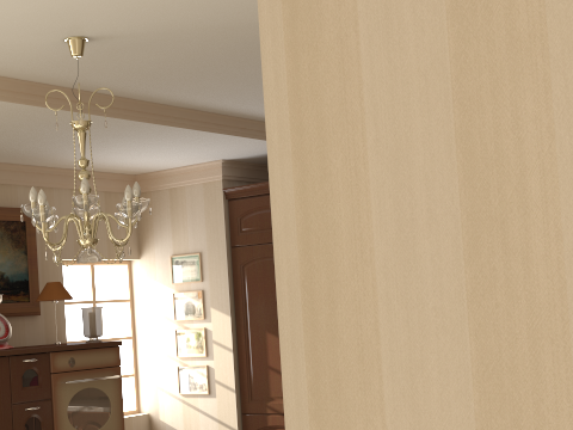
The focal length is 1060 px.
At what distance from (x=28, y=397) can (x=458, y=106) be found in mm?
4686

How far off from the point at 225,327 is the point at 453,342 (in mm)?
5438

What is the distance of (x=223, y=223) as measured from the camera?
7.09 m

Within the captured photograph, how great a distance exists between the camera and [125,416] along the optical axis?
7.29 m

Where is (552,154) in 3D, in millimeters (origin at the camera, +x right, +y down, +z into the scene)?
(387, -87, 1609)

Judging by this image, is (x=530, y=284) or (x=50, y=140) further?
(x=50, y=140)

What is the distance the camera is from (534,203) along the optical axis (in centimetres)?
162

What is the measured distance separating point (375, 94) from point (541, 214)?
13.6 inches

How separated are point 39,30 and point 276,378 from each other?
3.45 meters

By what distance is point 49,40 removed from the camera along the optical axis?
4.17 metres

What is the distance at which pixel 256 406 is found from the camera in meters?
6.93

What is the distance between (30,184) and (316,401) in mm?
5196

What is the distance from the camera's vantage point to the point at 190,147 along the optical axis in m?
6.46

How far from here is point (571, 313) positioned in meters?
1.58

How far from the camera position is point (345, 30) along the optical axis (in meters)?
1.82

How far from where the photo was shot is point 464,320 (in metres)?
1.67

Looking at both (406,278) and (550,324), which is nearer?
(550,324)

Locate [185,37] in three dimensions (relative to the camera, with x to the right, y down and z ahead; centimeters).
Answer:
(-41, -72, 432)

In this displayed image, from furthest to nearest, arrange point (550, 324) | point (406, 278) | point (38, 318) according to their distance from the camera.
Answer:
point (38, 318) → point (406, 278) → point (550, 324)

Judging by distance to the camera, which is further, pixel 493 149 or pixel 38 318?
pixel 38 318

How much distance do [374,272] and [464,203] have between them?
19 centimetres

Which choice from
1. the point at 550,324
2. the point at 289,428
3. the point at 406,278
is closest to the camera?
the point at 550,324

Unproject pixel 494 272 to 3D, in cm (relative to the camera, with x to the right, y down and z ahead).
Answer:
(32, 9, 165)
